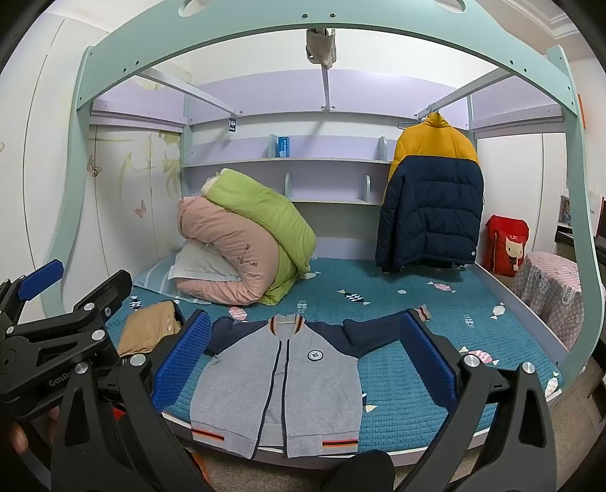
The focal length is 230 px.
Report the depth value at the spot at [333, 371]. 25.0 in.
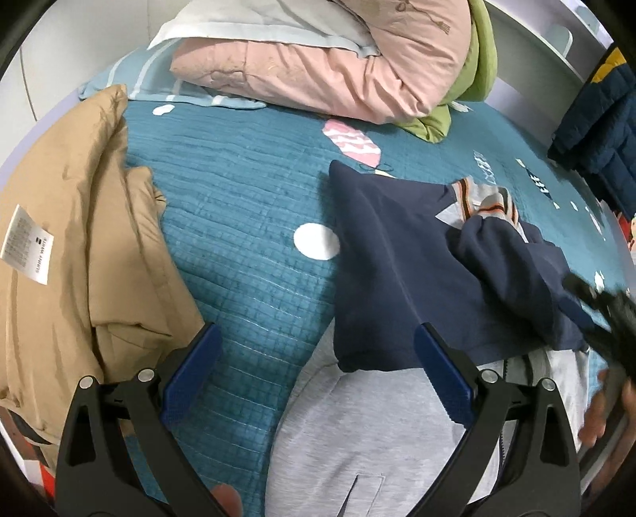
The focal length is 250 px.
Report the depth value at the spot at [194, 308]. 5.7 in.
